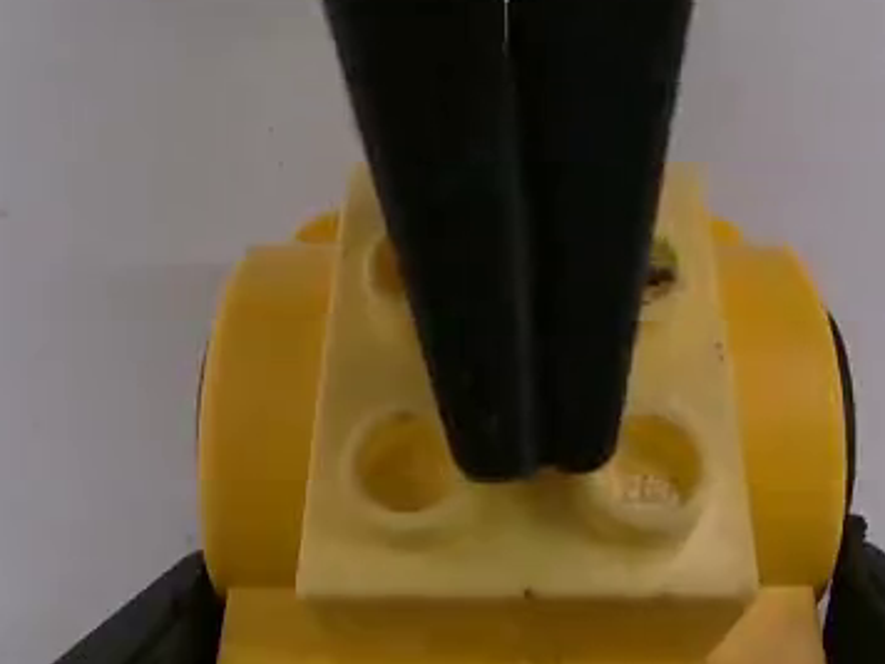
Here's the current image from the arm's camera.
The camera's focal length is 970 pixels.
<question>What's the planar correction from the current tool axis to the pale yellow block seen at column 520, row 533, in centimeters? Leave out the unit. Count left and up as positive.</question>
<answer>+0.1, +2.3</answer>
